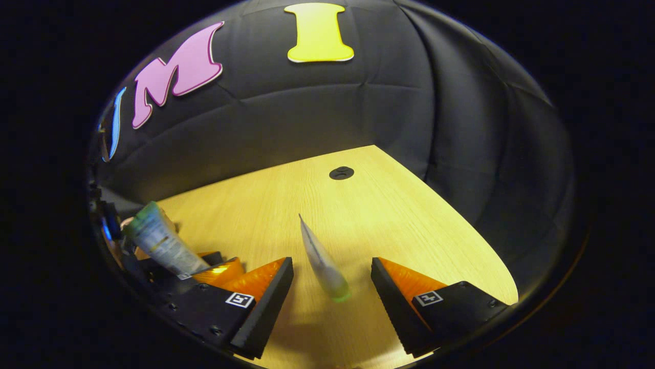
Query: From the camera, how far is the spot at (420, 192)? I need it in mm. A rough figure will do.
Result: The camera is 247 mm from the spot at (420, 192).
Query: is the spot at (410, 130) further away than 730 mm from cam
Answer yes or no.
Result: no
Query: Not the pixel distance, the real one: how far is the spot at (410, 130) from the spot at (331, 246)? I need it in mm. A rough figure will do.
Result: I'd say 450 mm.
